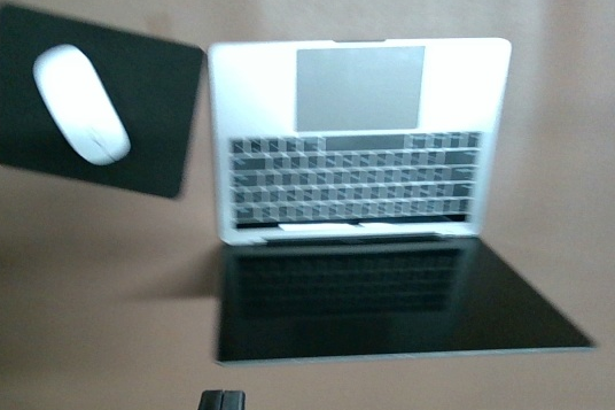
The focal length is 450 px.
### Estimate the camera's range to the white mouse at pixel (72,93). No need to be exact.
43 cm

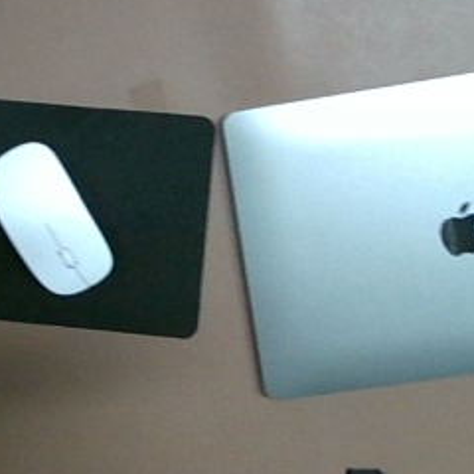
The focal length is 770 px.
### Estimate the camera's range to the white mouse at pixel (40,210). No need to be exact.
53 cm

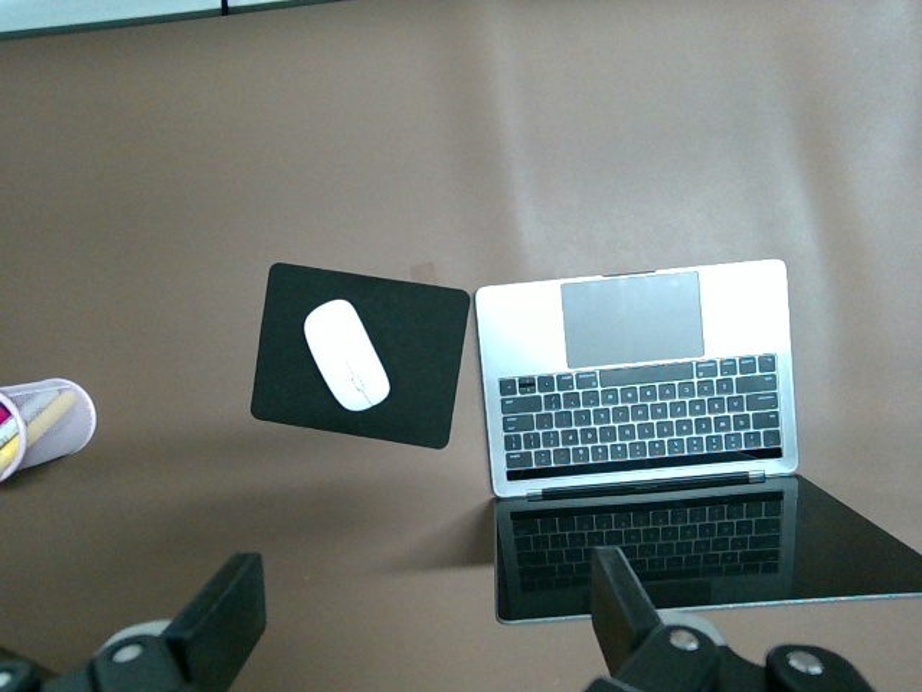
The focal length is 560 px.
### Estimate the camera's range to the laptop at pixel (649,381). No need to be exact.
55 cm

